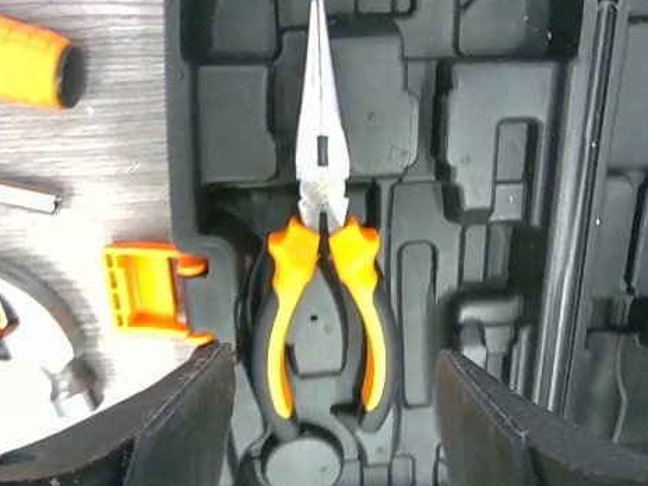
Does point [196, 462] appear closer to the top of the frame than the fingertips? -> no
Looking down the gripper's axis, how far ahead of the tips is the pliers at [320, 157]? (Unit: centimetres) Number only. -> 7.4
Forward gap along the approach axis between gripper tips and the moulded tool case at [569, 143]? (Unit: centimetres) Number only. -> 8.8
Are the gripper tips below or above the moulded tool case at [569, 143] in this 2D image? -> below
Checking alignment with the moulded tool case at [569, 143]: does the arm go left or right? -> right
